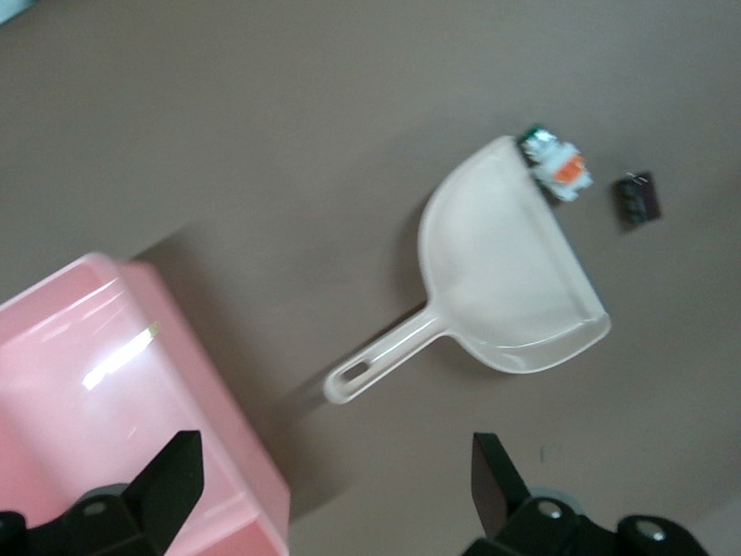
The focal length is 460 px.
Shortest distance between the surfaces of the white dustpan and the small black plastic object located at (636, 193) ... 2.7 inches
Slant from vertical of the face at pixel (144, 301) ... 5°
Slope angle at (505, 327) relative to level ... 1°
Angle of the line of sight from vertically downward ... 5°
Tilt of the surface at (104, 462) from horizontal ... 0°
